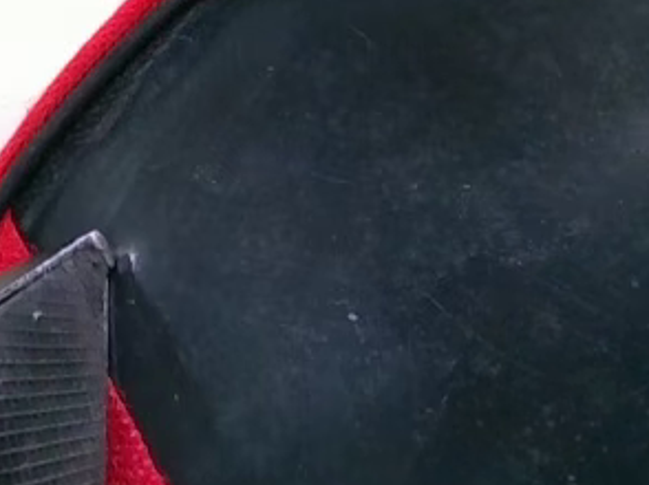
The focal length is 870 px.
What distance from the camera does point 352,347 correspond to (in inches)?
3.97

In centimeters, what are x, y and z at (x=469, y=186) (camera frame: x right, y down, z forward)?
(1.7, -0.7, 10.6)

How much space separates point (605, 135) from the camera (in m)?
0.105

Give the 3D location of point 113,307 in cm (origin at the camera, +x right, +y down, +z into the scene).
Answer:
(-2.5, 0.8, 10.4)

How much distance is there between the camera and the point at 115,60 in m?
0.111

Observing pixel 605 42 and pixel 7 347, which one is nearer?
pixel 7 347

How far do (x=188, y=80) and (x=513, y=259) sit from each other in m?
0.047

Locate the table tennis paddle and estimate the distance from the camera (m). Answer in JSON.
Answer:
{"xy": [488, 192], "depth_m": 0.105}

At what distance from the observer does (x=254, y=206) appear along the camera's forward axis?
4.25 inches

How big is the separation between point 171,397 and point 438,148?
1.72 inches

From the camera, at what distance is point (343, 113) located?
4.38 inches

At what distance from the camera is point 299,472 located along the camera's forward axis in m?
0.096

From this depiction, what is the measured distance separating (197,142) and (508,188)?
3.9 centimetres

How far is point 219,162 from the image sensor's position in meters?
0.110

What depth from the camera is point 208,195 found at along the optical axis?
0.109m

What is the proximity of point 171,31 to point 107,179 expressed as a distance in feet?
0.073
